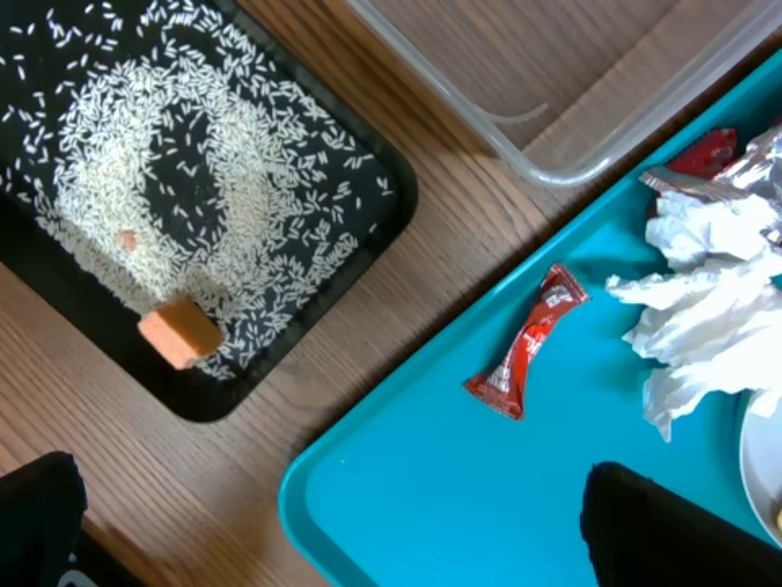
Query: If I wanted my jaws lined up with the small red packet near (497, 388), how far would I slide sideways in inches?
Result: 3.6 in to the right
Query: Relative to the TCP, is the orange cube near (178, 328) off to the right? Write 1 for yes and 0 for no.
Result: 0
Query: What's the approach distance from the fingertips to the small red packet near (497, 388) in inches?
Result: 6.6 in
Query: How far past the fingertips, in the pointing direction, is the orange cube near (178, 328) in inches?
Result: 7.1 in
